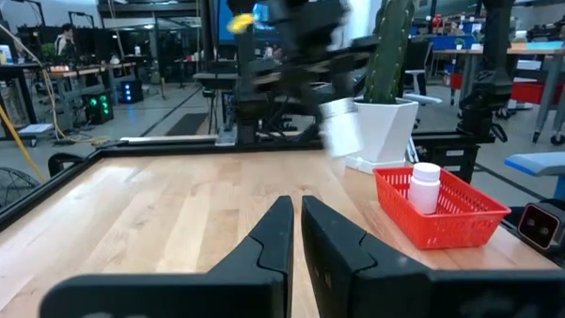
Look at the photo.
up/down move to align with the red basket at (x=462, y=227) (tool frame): 6.1 inches down
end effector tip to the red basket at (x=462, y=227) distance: 13.8 inches
